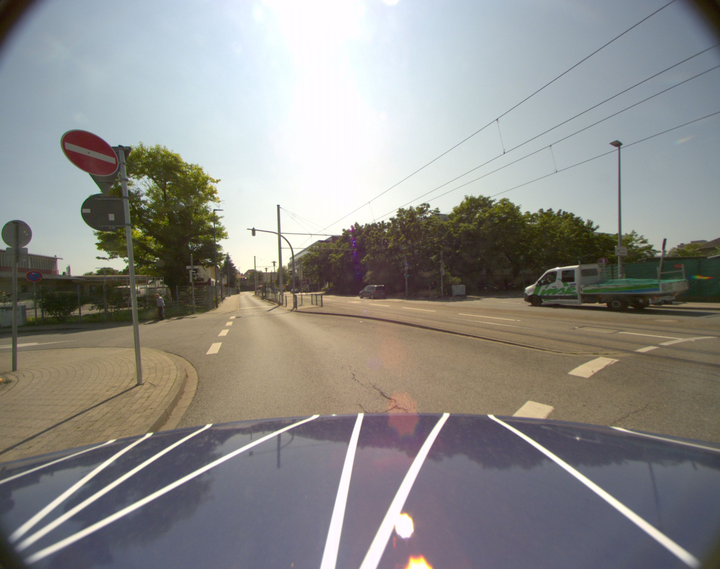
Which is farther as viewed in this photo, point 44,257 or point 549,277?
point 44,257

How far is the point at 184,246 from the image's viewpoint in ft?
70.1

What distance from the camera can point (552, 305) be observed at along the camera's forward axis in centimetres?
1399

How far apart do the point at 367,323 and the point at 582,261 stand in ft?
134

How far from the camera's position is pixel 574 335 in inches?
288

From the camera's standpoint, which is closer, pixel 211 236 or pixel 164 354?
pixel 164 354

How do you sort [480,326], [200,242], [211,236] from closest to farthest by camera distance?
[480,326]
[200,242]
[211,236]

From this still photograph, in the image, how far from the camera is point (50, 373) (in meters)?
5.47

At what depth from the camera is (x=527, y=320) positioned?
10238 millimetres

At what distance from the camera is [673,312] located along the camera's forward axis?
1118 cm

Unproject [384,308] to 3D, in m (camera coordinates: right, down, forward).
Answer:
(1.52, 1.40, 17.01)

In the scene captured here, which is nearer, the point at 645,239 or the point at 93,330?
the point at 93,330

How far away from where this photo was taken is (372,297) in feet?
95.3

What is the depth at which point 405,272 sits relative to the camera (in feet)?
118

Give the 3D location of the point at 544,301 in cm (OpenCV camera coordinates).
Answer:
(1037, 77, 1430)

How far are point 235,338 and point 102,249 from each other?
74.8 feet

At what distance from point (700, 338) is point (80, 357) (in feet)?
55.2

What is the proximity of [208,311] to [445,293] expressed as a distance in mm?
22362

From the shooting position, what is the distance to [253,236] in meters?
19.5

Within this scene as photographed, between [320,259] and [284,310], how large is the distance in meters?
37.0

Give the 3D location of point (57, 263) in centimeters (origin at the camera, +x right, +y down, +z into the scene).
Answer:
(-5493, -436, 4562)

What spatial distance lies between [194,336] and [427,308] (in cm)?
1237

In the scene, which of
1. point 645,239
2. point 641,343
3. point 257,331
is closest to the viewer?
point 641,343
